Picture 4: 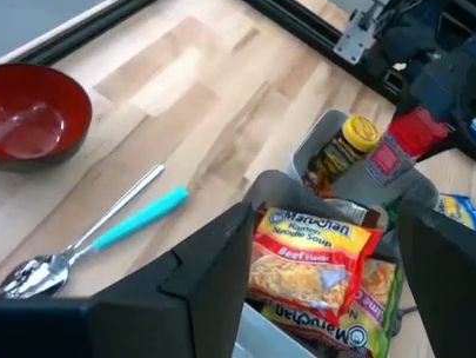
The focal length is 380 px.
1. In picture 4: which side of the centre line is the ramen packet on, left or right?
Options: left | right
right
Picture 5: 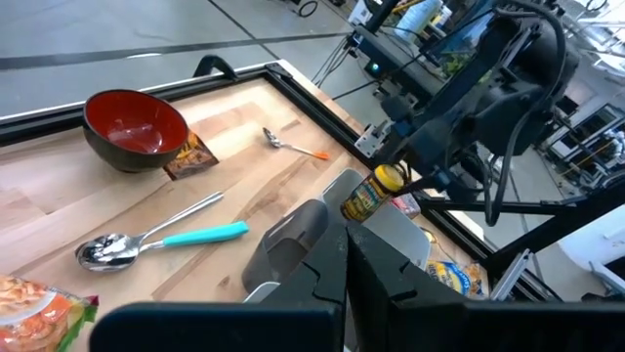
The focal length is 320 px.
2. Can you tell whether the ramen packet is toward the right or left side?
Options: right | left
left
